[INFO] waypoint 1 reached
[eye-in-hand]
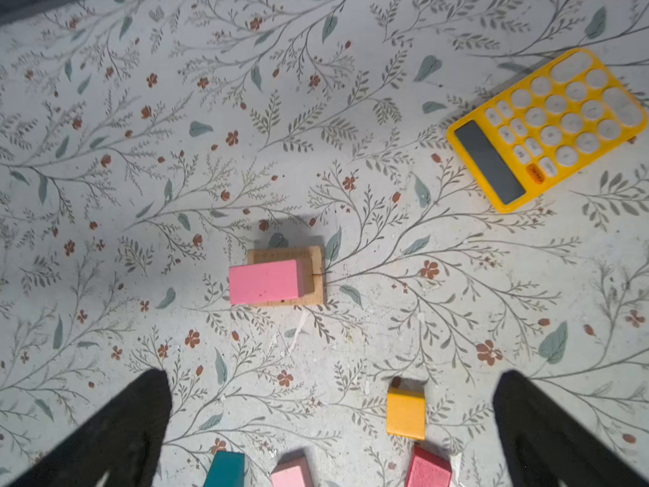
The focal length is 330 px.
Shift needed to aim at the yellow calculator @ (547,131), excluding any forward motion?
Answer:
Adjust 18 cm to the right and 1 cm up.
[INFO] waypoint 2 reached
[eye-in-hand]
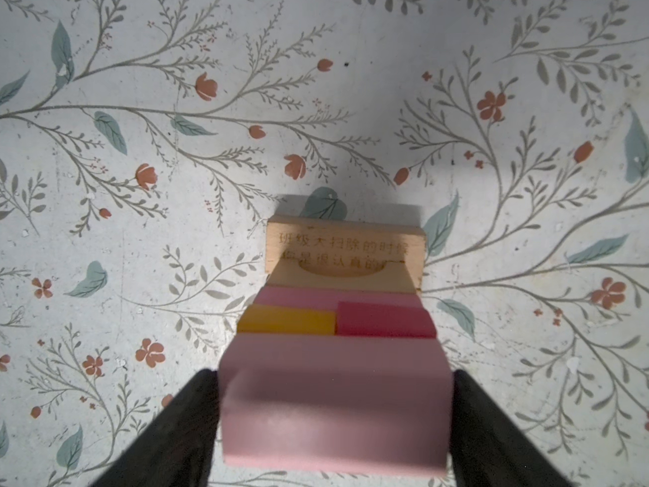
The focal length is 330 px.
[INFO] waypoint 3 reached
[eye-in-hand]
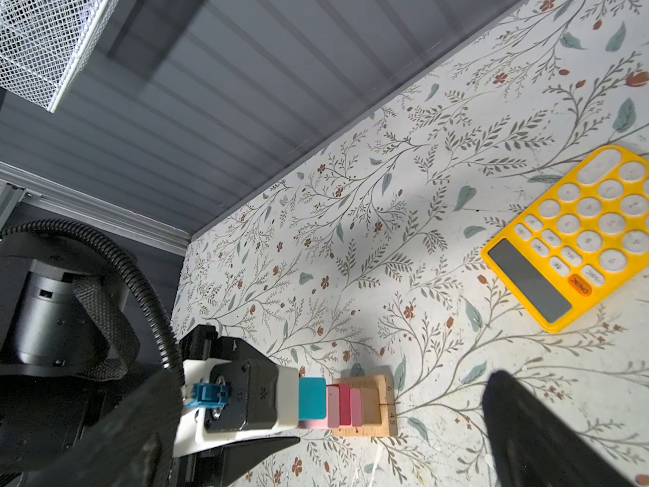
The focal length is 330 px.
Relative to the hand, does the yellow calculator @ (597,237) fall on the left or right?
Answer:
Should be right.
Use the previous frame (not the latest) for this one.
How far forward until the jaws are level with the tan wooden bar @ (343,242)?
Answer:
7 cm or so.
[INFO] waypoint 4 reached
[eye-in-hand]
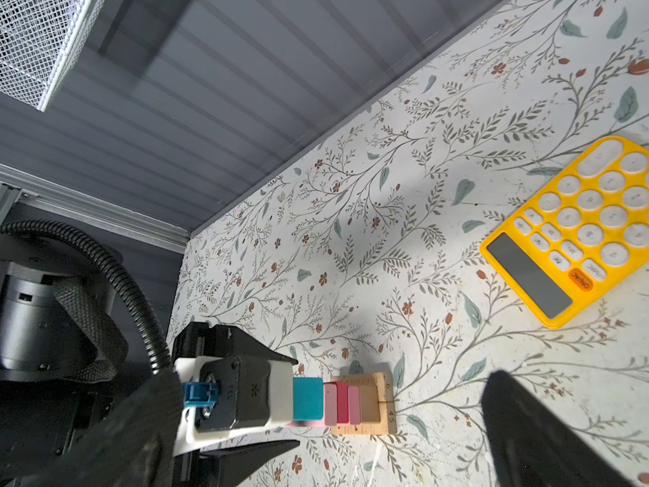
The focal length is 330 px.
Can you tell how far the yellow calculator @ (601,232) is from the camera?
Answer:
The depth is 25 cm.
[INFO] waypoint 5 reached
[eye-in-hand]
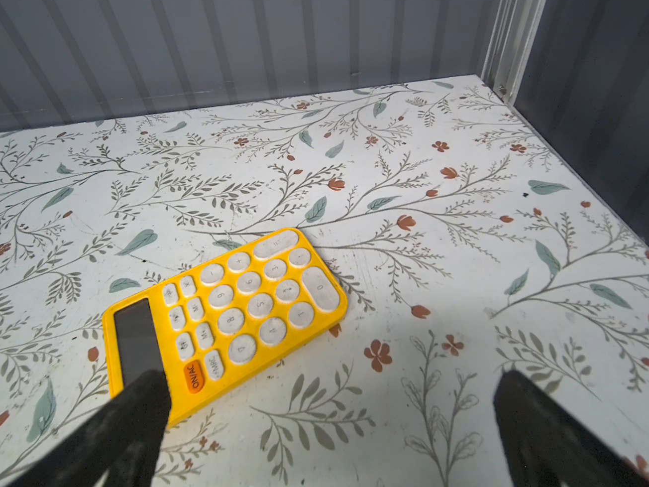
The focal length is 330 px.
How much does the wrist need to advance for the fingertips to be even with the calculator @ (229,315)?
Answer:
The calculator @ (229,315): 10 cm.
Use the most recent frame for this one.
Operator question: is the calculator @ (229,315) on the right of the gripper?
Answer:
No.
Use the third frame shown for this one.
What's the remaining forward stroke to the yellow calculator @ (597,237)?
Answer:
15 cm in the pointing direction.
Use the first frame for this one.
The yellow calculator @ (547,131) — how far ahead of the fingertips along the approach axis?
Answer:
21 cm from the fingertips.
